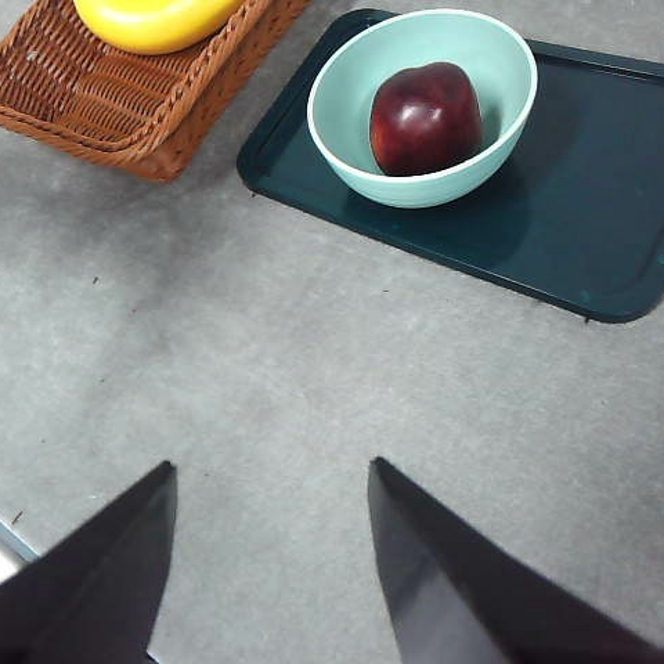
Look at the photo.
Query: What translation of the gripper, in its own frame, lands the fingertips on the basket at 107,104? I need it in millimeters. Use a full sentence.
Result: Using the gripper's own axes, the move from the fingertips to the basket at 107,104 is 127 mm to the left, 60 mm up and 415 mm forward.
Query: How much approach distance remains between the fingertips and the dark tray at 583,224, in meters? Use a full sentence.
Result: In the gripper's forward direction, the gap from the tips to the dark tray at 583,224 measures 0.228 m.
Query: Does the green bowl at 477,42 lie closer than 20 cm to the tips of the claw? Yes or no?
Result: No.
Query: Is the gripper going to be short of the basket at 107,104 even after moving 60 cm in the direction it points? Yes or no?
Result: No.
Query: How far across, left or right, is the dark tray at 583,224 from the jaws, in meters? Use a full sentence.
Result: The left/right displacement of the dark tray at 583,224 relative to the tool tip is 0.167 m to the right.
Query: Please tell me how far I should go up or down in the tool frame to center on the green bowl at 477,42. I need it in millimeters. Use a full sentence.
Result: The gripper's vertical error to the green bowl at 477,42, expressed in its own frame, is 95 mm up.
